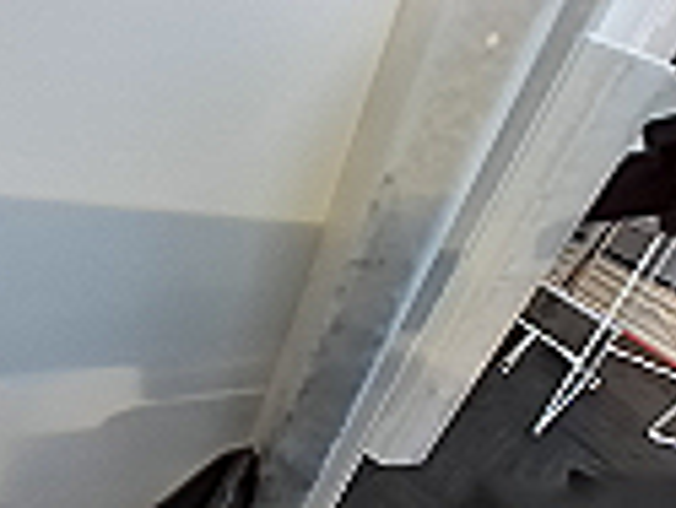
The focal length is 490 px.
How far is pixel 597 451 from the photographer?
1.648 m

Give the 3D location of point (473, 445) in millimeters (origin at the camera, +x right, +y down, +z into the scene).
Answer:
(417, 595, 1503)

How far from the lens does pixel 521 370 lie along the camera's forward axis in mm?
1919

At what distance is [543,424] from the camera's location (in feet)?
5.534

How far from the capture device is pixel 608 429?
5.773 feet

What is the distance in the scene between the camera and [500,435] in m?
1.579

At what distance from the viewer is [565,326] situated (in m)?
2.279

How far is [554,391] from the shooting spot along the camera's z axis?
6.111 ft

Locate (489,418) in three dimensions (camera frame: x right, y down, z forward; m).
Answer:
(0.505, 0.553, 1.629)

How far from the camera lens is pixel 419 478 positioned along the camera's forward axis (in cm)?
133.4

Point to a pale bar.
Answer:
[505,256]

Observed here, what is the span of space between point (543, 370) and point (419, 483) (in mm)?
891
